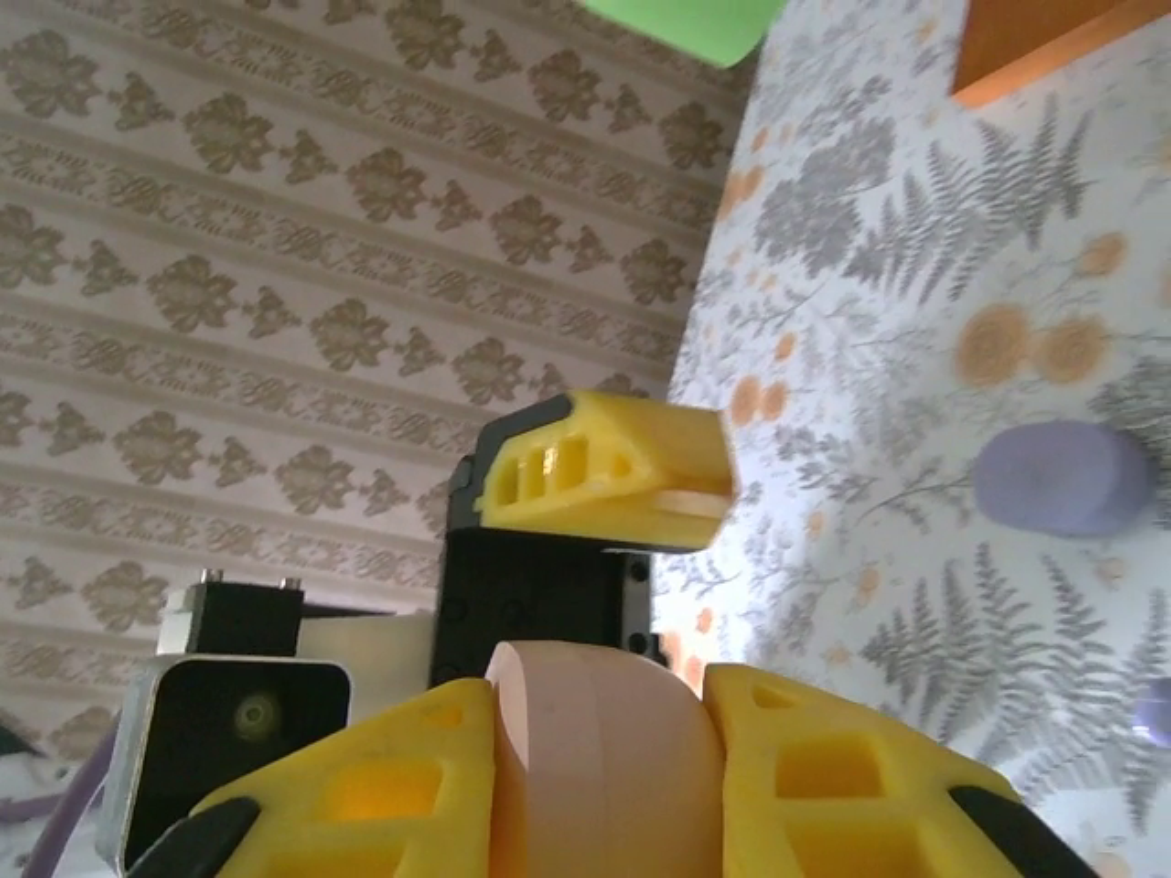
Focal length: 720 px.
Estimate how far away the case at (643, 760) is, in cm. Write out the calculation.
True size: about 2.2 cm
Edges: (502, 760), (721, 760)
Apparent size = 721 - 502 = 219 px
Depth = focal length * true size / apparent size = 720 * 2.2 / 219 = 7.2 cm
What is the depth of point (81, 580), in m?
0.635
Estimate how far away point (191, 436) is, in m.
0.642
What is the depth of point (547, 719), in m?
0.072
